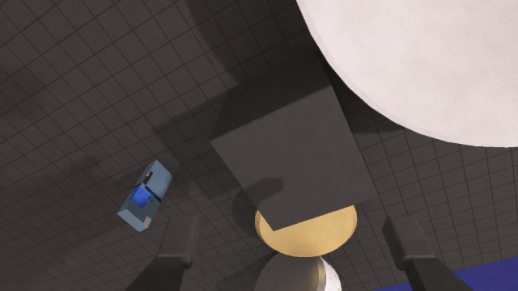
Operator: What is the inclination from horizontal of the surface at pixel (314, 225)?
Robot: 0 deg.
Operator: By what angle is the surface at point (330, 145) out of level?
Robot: 0 deg.
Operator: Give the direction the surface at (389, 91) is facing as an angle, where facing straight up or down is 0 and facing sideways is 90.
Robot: 47 deg.
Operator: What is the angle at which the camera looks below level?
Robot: 58 deg.
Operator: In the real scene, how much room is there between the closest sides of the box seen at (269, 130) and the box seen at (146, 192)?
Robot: 9 centimetres.
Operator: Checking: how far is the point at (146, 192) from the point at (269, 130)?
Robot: 13 centimetres.
